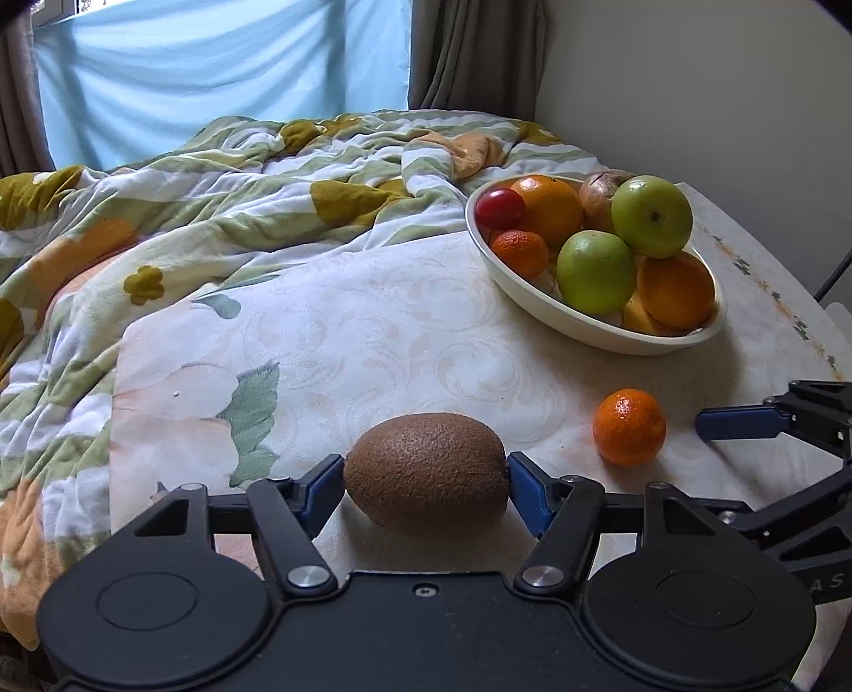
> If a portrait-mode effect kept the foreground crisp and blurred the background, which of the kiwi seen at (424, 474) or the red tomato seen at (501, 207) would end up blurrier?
The red tomato
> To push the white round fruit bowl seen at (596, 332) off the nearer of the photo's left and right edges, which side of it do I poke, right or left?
Left
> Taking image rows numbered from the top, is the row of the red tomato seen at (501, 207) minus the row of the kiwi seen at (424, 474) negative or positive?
Negative
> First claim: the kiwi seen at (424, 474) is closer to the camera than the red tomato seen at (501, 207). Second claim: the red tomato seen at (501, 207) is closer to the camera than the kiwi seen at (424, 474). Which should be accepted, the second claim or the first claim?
The first claim
